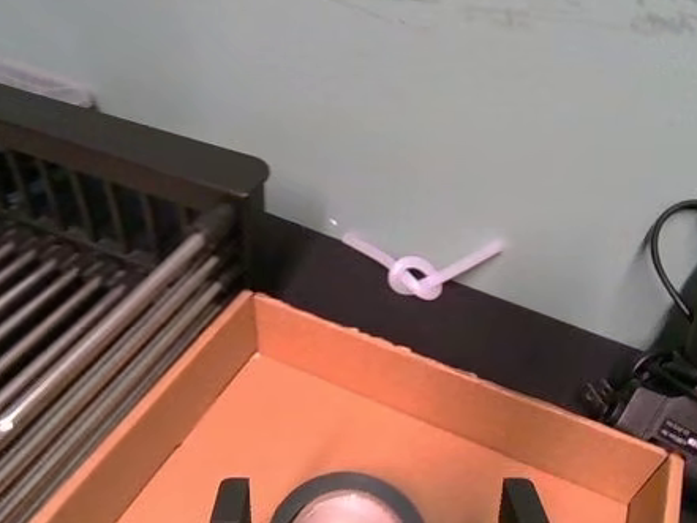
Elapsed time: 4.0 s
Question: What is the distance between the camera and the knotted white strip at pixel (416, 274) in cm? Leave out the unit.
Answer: 37

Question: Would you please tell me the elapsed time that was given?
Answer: The elapsed time given is 4.0 s.

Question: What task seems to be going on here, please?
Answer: Possibly picking up or tying a knotted strip

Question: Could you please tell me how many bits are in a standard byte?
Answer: Eight bits

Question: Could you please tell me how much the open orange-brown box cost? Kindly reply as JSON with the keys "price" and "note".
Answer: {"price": null, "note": "The price can't be told from the photo."}

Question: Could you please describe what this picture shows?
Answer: A pale pinkish strip tied in a loose knot lies on a dark surface beside a grey one, with an open orange-brown box in front, a black rack with metal rods on the left and a black cable on the right.

